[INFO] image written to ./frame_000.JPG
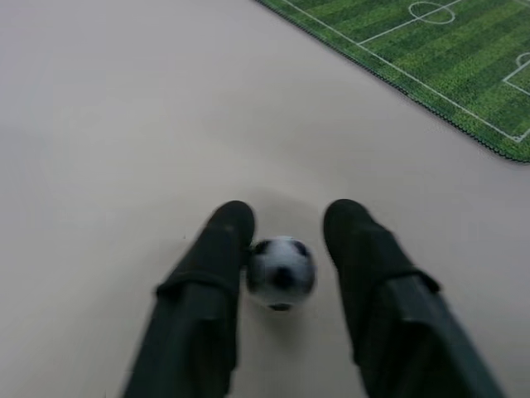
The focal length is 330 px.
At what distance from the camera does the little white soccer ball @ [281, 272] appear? Approximately 9.7 cm.
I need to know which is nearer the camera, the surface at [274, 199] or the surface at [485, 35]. The surface at [274, 199].
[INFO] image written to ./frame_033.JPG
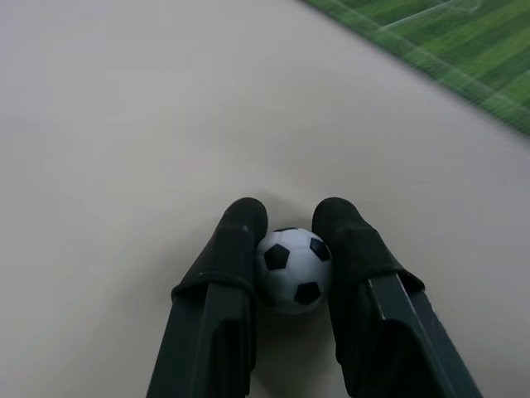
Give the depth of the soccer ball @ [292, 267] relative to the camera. Approximately 7.5 cm.
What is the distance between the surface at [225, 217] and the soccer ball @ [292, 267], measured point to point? Approximately 2.2 cm.
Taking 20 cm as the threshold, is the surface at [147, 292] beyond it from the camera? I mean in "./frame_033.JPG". Nope.
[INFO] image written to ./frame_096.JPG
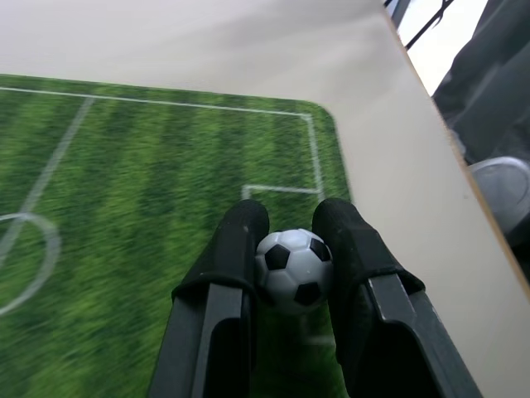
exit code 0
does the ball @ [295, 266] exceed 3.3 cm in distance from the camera Yep.
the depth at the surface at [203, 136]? Approximately 15.0 cm.
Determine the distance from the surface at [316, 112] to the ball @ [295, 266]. Approximately 11.1 cm.
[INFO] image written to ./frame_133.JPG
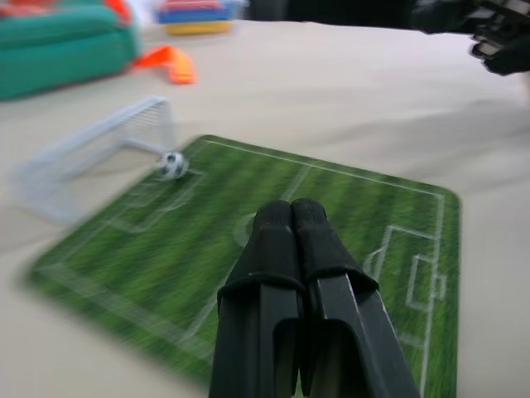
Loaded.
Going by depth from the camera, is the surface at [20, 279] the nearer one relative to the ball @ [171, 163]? Yep.
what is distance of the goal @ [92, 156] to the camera Approximately 31.1 cm.
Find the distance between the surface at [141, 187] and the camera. Approximately 27.0 cm.
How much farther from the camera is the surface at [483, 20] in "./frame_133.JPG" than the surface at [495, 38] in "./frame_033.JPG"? 7.1 cm.
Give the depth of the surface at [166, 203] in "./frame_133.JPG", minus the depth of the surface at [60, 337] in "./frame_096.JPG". 16.0 cm.
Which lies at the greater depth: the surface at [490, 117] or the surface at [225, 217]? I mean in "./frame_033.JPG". The surface at [490, 117].
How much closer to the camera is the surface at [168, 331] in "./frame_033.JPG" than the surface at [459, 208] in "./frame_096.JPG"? 8.1 cm.
